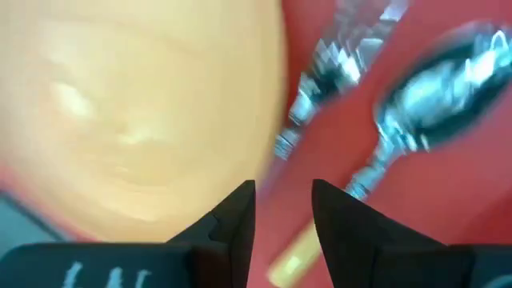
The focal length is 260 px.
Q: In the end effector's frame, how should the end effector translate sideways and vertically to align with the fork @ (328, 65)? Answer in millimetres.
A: 25 millimetres to the right; 48 millimetres up
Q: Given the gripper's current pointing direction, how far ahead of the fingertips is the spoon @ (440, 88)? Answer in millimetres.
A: Approximately 23 millimetres
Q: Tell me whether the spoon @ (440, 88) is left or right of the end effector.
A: Right
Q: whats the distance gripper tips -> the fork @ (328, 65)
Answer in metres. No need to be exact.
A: Approximately 0.07 metres
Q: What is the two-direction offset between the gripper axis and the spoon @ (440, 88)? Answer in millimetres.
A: 72 millimetres to the right; 39 millimetres up
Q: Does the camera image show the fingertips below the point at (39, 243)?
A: No
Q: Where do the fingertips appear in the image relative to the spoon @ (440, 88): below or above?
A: Below
